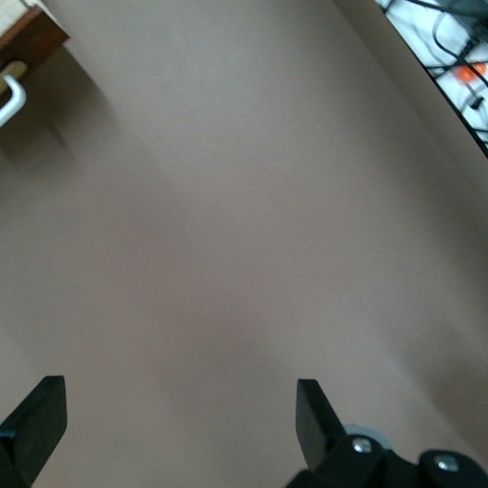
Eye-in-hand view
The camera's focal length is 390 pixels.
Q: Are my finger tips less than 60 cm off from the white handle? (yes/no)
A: Yes
